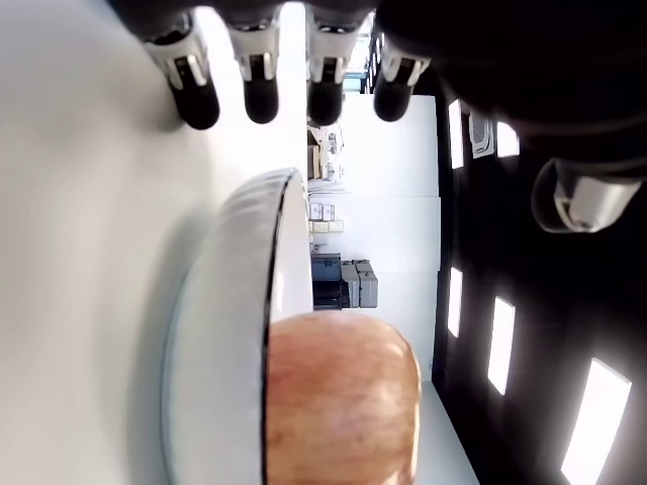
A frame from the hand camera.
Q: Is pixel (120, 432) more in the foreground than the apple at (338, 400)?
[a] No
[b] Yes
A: b
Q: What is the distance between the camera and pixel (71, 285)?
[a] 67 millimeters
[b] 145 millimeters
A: a
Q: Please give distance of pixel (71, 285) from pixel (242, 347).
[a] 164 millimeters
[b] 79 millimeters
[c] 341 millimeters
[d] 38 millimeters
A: d
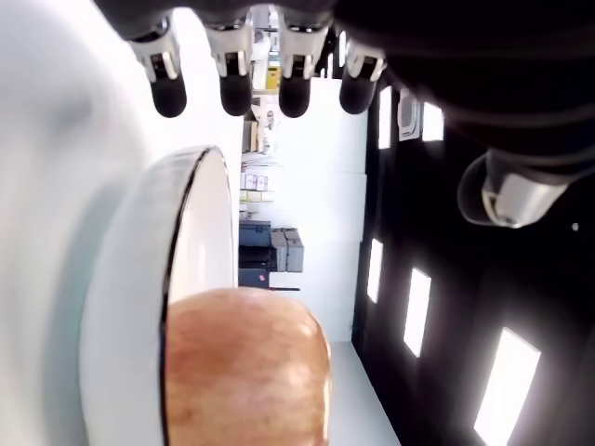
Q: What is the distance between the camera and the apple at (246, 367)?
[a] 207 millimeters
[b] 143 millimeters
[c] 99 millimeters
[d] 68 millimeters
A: c
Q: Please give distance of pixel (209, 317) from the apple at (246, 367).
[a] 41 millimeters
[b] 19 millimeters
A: b
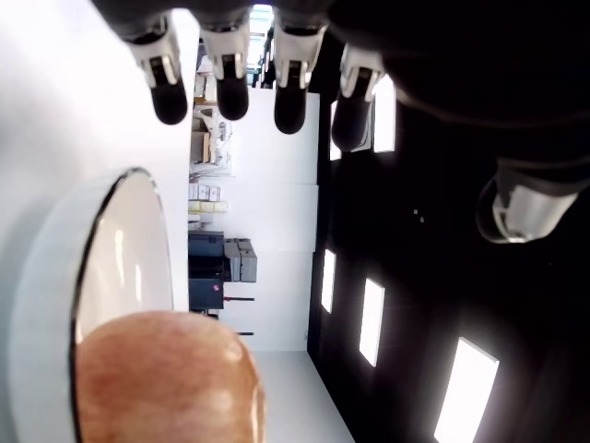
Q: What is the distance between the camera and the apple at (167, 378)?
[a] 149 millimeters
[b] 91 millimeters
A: b
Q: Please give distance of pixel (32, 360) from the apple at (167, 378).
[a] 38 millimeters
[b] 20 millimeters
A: a
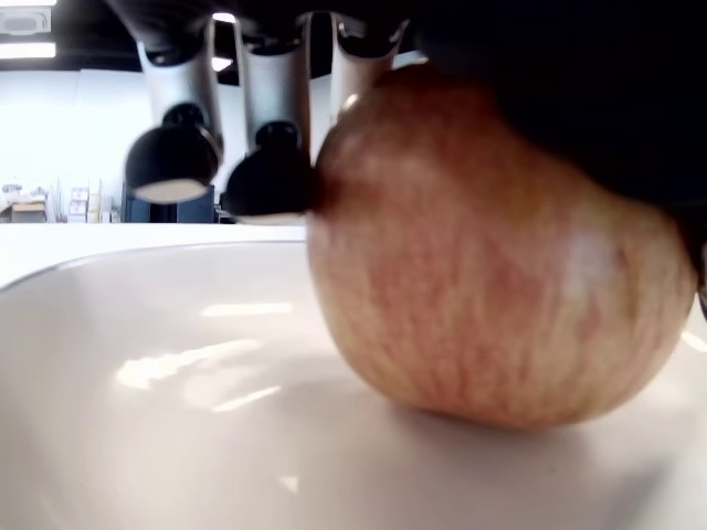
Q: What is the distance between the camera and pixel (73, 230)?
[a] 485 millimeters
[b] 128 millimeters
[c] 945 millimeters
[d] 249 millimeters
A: a
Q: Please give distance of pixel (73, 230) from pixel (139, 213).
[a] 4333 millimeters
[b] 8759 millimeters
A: a
